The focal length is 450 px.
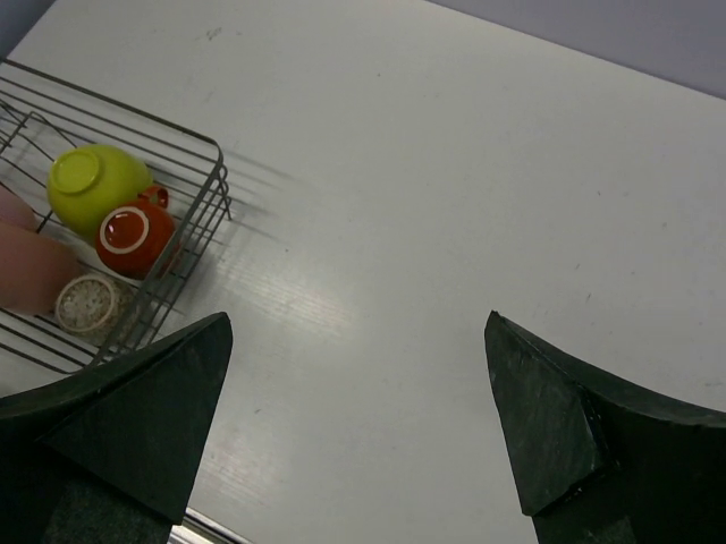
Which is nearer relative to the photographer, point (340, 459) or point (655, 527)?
point (655, 527)

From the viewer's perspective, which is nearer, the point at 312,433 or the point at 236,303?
the point at 312,433

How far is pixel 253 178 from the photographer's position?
548mm

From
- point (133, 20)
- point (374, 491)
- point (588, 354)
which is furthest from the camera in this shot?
point (133, 20)

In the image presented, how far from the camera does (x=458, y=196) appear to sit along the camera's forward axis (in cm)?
53.5

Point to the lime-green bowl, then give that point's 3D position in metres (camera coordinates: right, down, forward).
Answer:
[96,183], at (-0.285, -0.090, 0.459)

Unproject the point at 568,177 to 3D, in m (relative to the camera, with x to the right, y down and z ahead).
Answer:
(0.238, -0.112, 0.539)

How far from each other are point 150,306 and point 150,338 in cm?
3.6

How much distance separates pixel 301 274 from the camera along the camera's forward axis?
0.51m

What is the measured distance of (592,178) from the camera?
538mm

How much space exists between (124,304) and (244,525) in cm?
24.9

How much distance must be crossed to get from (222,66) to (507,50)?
0.39m

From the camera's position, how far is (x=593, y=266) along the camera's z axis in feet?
1.66

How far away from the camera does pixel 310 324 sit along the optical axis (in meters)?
0.49

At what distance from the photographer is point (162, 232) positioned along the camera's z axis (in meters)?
0.45

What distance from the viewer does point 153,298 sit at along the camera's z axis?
18.09 inches

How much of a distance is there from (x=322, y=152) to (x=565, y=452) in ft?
1.69

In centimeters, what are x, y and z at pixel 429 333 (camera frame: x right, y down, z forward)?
(6.2, 7.0, 48.6)
